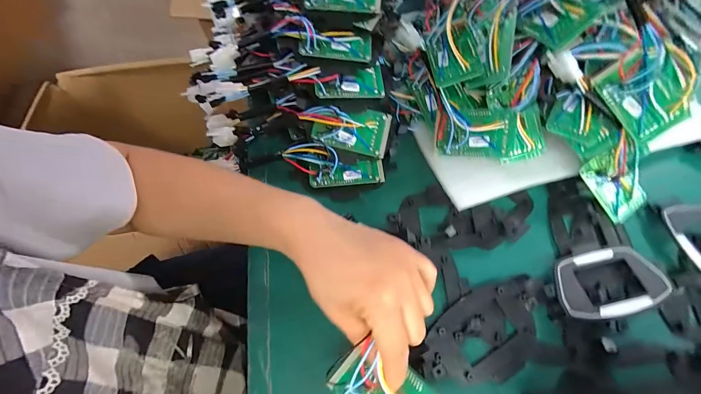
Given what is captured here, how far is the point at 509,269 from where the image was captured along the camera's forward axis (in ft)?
1.034

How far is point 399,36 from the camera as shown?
0.375 m

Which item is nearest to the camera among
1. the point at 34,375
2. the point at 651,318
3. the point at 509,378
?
the point at 34,375

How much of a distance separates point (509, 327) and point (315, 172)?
0.239 meters

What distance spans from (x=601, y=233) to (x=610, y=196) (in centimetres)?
4.2

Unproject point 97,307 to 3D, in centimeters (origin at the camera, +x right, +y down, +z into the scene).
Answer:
(-19.2, 8.4, 24.5)

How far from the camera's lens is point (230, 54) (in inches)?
14.84

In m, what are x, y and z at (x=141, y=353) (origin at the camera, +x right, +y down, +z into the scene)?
(-0.176, 0.132, 0.271)

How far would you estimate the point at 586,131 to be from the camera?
323 millimetres

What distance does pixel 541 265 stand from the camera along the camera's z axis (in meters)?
0.316

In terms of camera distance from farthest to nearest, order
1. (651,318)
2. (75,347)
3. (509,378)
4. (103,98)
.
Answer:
(103,98), (651,318), (509,378), (75,347)

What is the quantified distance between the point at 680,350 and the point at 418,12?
0.489m

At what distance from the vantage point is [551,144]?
34.3cm

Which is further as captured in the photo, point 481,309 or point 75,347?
point 481,309

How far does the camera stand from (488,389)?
10.57 inches

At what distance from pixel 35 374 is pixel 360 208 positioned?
10.44 inches

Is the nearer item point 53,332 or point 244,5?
point 53,332

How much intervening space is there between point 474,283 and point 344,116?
21.4cm

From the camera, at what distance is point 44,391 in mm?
188

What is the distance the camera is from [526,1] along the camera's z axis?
1.042 feet

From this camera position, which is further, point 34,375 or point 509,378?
point 509,378

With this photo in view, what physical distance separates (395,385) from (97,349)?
0.217 metres

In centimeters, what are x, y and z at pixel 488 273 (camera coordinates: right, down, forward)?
(13.5, 7.4, 31.4)
